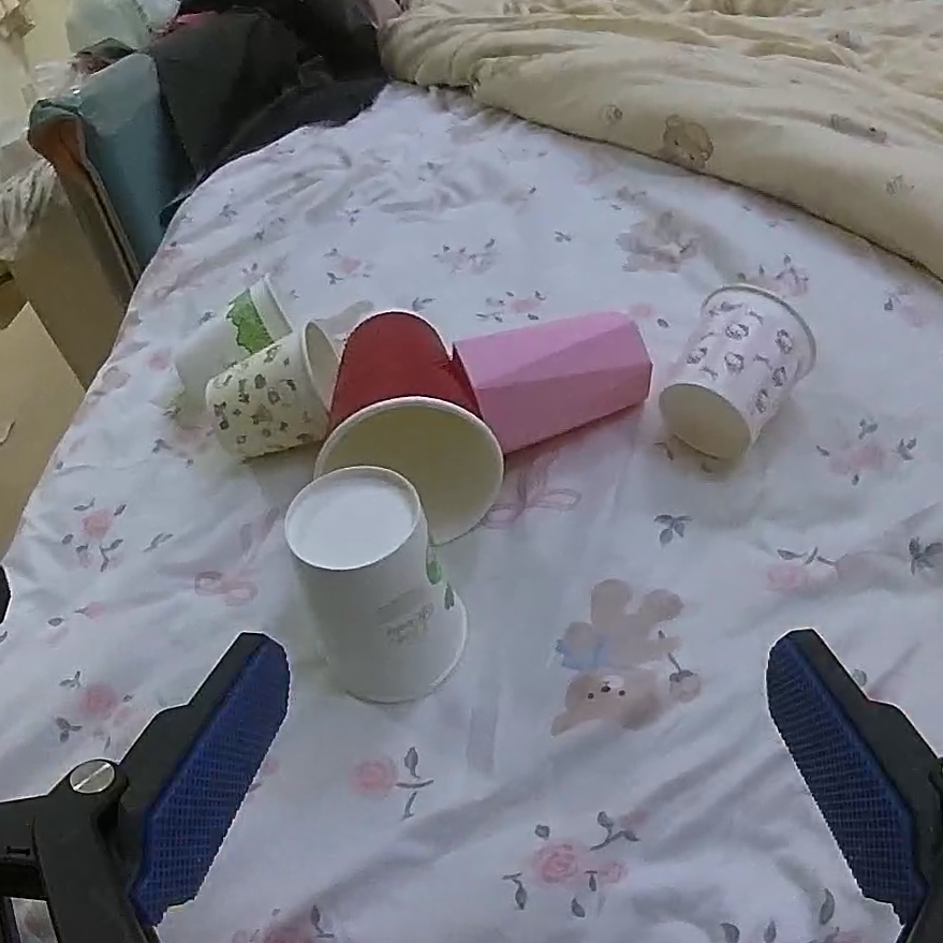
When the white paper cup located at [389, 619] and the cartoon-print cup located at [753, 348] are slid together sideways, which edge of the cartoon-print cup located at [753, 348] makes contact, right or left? left
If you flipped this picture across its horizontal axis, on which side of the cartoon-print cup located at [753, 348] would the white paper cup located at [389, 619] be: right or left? left
